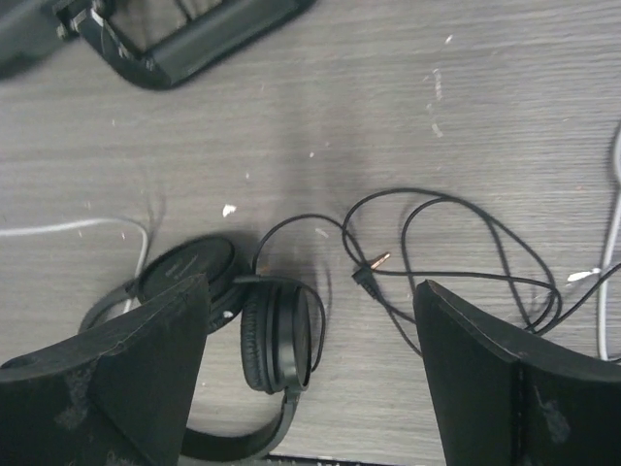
the grey padded ear cup seen at column 253, row 311 horizontal side vs hand ... Left.
the grey padded ear cup seen at column 253, row 311 offset from fingertips along pointing direction ... 3.8 centimetres.
